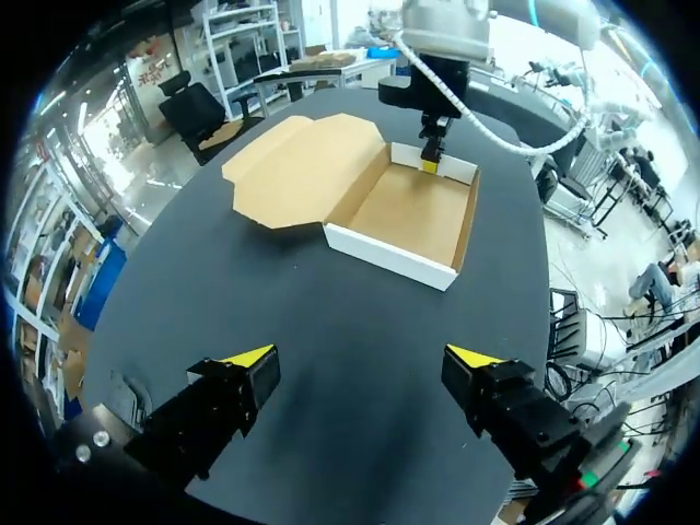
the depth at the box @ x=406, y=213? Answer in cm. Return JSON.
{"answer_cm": 29.7}
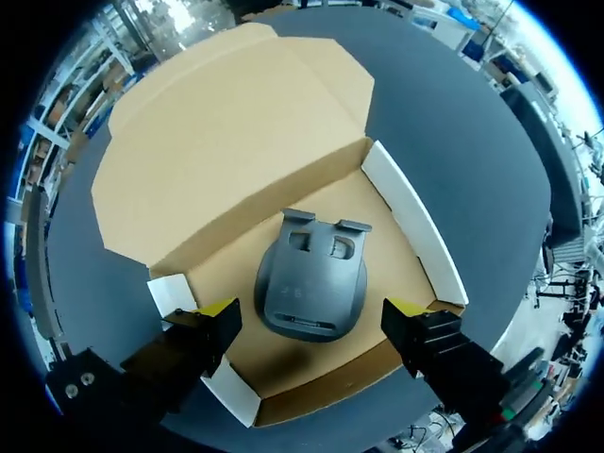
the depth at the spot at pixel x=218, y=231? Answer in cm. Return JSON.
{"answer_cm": 13.1}
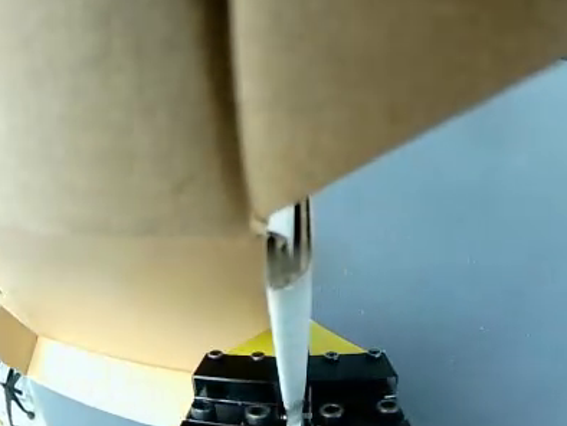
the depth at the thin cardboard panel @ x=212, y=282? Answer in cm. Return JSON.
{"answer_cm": 10.6}
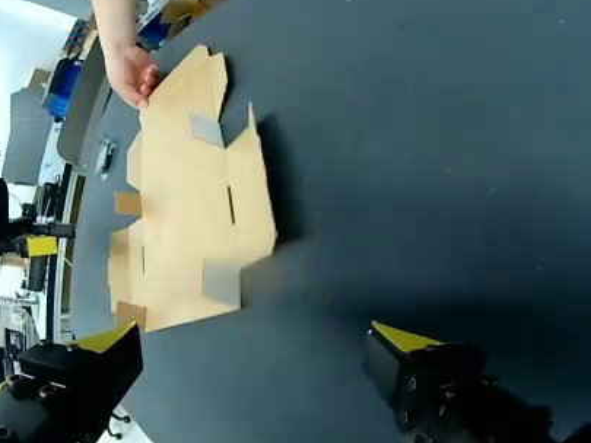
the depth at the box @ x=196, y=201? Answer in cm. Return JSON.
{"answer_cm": 32.9}
